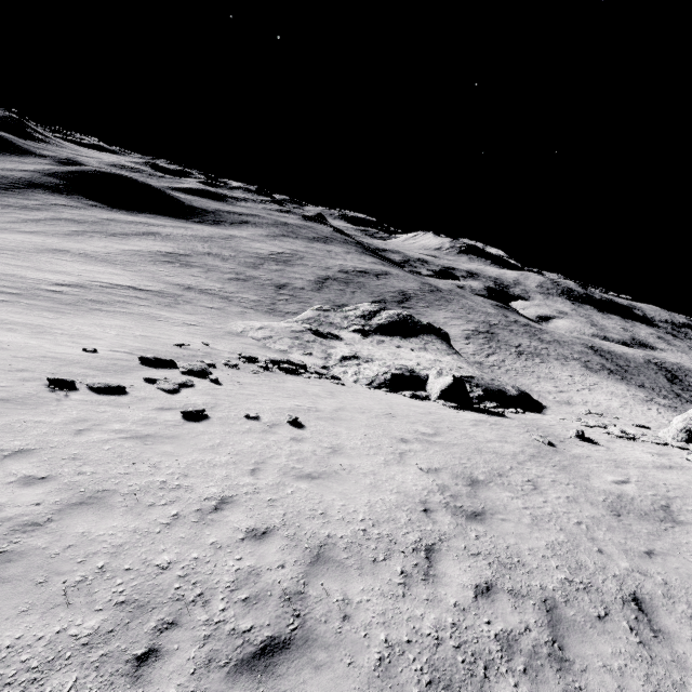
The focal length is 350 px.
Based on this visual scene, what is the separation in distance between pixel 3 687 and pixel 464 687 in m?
5.19

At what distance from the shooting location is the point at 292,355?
27.6 m

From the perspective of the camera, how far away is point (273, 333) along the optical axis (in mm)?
30891

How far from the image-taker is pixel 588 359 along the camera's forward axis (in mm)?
66688

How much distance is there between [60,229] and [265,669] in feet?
292

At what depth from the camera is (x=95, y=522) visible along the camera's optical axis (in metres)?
5.55

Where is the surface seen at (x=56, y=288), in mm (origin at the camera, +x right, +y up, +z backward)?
(-23014, 4603, -27531)

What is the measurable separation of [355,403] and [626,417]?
33.0 metres

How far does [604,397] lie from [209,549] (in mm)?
49589

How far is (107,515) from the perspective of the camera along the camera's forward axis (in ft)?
18.9

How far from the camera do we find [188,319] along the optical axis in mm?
29781

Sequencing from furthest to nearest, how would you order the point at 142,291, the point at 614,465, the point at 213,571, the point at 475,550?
the point at 142,291 > the point at 614,465 > the point at 475,550 > the point at 213,571

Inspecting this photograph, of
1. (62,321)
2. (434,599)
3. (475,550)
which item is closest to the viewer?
(434,599)

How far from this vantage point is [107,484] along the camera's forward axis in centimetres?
646

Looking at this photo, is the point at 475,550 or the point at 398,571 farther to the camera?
the point at 475,550

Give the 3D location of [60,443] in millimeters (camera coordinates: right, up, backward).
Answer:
(-6083, -2081, -7359)

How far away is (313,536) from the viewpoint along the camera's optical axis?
6.41 meters

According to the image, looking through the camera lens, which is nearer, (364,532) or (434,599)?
(434,599)

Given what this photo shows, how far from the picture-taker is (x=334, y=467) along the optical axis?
9086 mm

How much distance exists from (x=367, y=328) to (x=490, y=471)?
102 feet

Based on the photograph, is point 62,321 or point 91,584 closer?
point 91,584

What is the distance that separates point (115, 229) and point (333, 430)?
89.3 m

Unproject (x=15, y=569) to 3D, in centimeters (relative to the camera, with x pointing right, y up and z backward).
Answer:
(-433, -293, -454)
